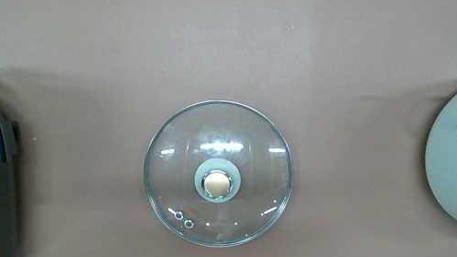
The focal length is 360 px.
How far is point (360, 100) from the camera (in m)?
0.559
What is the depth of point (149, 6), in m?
0.536
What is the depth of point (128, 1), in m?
0.535
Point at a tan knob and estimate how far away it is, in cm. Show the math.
Pixel: (218, 182)
Opposite edges: (203, 184), (230, 184)
Size in pixels = 230 - 203 = 27 px
True size ≈ 3.9 cm
Depth = focal length * true size / size in pixels = 360 * 3.9 / 27 = 52.0 cm
